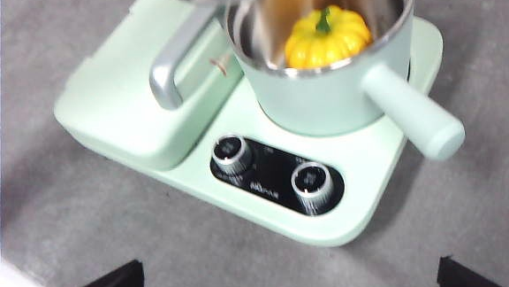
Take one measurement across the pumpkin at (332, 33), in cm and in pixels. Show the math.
Physical size ~ 7.5 cm
Opposite edges: (284, 52), (364, 22)
Size in pixels = sqrt((364 - 284)**2 + (52 - 22)**2) = 85 px
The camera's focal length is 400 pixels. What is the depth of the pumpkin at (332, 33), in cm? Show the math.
Depth = focal length * physical size / size in pixels = 400 * 7.5 / 85 = 35.3 cm
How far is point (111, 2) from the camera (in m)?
0.655
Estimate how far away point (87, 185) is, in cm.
47.5
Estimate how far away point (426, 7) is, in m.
0.491
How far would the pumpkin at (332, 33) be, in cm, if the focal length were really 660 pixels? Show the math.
Depth = focal length * physical size / size in pixels = 660 * 7.5 / 85 = 58.2 cm
